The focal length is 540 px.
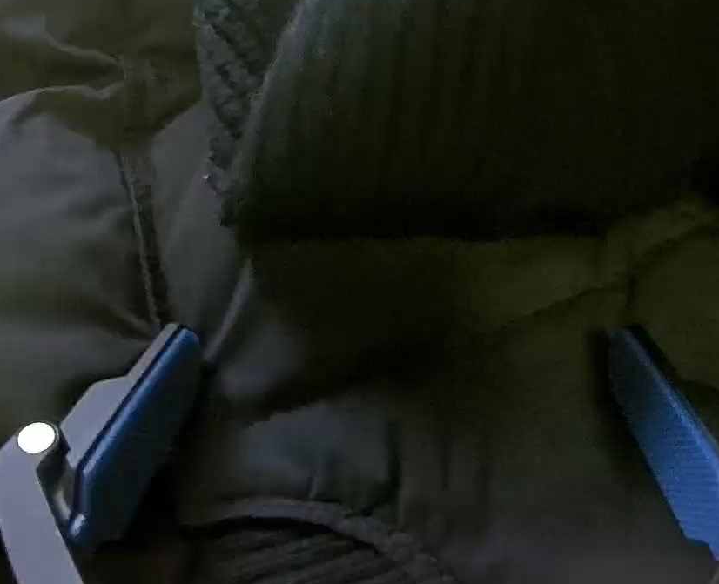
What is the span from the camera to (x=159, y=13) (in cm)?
14.0

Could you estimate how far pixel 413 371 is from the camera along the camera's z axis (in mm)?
106

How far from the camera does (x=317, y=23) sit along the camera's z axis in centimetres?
7.7

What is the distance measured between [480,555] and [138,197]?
0.344 ft

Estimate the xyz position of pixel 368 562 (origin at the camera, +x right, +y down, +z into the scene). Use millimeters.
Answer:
(1, 47, 84)

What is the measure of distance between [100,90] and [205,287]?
0.225 ft

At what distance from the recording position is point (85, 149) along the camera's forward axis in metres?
0.12

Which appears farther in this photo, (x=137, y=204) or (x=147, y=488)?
(x=137, y=204)

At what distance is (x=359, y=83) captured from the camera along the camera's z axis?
78 mm

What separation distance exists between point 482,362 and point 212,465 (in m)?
0.06

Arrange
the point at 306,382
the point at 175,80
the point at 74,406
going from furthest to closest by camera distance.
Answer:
the point at 175,80, the point at 306,382, the point at 74,406

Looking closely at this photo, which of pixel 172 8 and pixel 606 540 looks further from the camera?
pixel 172 8

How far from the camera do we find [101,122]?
0.409 feet

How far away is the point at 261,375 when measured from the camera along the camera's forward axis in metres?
0.10

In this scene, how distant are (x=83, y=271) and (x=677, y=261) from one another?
0.14 metres

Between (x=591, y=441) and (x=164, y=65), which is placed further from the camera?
(x=164, y=65)

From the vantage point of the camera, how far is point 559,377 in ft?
0.34

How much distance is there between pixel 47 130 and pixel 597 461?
0.15 meters

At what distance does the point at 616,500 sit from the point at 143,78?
156 millimetres

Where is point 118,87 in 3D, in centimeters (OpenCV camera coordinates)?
(-6.9, -5.4, 13.1)

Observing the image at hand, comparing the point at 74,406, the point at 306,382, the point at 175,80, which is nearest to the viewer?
the point at 74,406

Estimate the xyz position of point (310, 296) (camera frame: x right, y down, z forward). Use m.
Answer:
(-0.010, 0.001, 0.106)

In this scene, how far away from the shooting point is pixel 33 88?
0.13 metres
